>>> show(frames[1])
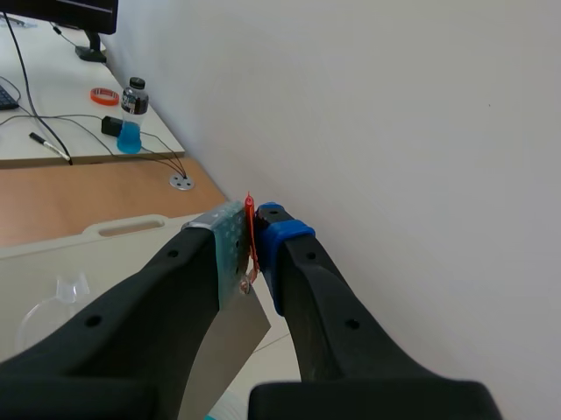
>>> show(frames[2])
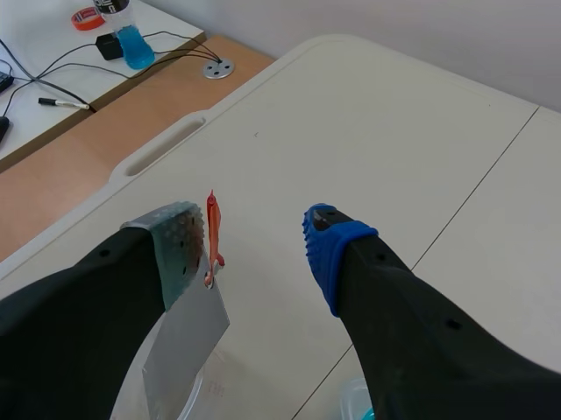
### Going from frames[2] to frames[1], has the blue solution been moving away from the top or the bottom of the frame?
The top.

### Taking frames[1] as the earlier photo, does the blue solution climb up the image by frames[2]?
Yes.

